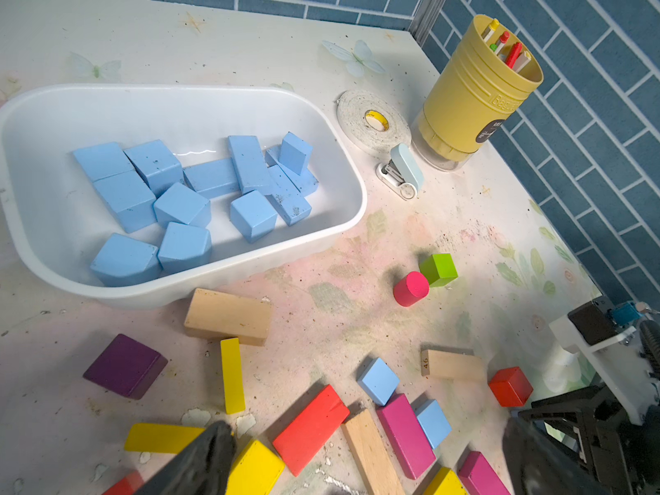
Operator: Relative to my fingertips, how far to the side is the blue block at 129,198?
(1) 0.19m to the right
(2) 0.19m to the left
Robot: 2
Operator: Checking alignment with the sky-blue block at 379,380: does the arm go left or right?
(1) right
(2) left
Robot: 1
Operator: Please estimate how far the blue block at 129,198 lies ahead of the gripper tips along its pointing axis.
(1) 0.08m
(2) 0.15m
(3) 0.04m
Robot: 2
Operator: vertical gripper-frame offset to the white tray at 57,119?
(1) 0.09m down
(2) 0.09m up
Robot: 2
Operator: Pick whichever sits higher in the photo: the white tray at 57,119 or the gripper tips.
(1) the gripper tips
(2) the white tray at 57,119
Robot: 2
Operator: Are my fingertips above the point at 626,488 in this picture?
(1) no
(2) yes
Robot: 2
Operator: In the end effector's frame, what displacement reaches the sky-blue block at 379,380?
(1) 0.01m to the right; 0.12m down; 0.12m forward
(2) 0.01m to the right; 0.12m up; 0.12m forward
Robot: 1
